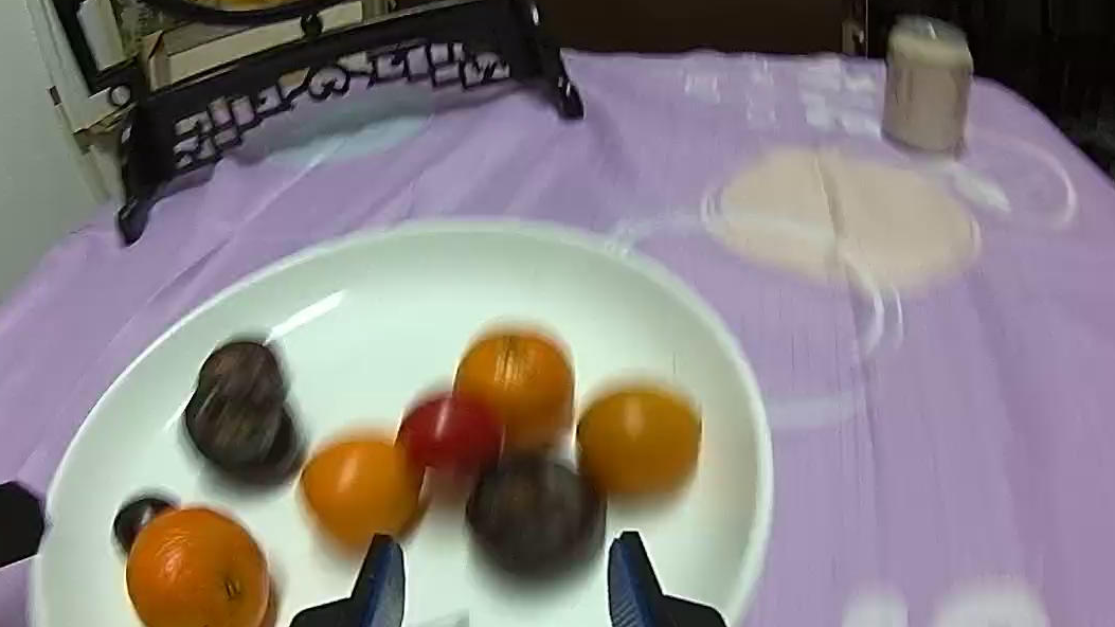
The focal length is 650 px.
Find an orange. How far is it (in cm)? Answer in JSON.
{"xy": [199, 587], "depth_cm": 15.6}
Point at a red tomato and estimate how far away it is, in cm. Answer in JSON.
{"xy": [446, 429], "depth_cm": 18.6}
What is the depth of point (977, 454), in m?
0.192
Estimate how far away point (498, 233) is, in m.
0.280
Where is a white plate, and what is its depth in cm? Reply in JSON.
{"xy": [370, 320], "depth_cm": 28.5}
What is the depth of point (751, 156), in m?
0.382
